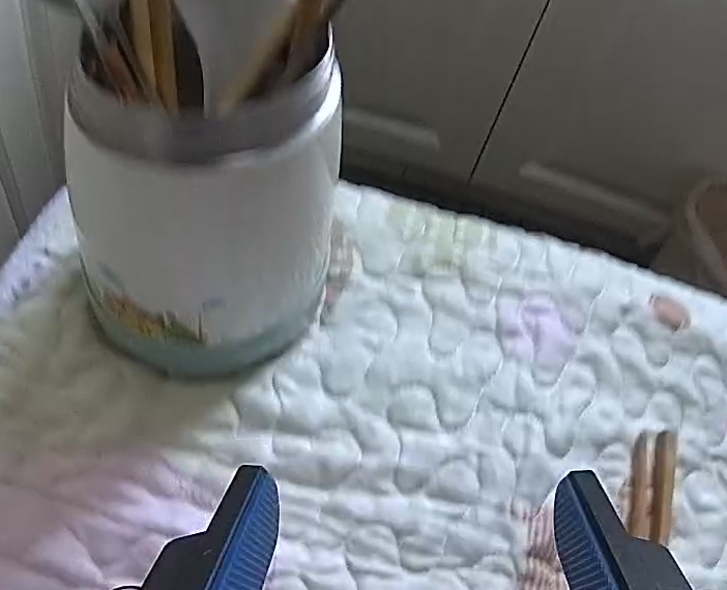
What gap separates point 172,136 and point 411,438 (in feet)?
0.496

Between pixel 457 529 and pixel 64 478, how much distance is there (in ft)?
0.499

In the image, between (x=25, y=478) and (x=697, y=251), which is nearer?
(x=25, y=478)

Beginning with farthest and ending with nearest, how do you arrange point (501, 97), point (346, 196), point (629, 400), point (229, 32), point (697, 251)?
point (501, 97) > point (697, 251) > point (346, 196) > point (629, 400) > point (229, 32)

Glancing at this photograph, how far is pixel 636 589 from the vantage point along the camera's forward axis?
0.076 m

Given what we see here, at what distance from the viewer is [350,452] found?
244mm

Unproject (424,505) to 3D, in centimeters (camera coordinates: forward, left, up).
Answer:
(23.6, -2.3, -8.1)

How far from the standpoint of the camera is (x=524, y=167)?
948 mm

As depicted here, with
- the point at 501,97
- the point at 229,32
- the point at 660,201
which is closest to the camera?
the point at 229,32

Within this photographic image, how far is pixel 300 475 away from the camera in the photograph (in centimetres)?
23.5

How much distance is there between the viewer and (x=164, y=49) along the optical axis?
0.201 m

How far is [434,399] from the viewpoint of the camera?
264mm

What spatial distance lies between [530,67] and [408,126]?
0.213 m

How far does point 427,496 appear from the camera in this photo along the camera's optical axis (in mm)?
239

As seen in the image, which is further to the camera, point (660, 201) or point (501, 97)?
point (660, 201)

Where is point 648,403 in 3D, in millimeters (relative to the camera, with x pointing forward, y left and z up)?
(281, -136, -51)

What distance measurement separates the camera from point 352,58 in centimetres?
85.9

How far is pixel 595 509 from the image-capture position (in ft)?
0.319

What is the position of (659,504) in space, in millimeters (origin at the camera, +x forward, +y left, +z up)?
(246, -128, -91)

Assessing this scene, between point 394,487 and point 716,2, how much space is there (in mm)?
730

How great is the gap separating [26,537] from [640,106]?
863 millimetres

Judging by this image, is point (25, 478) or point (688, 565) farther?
point (688, 565)

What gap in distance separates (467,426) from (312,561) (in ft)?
0.280
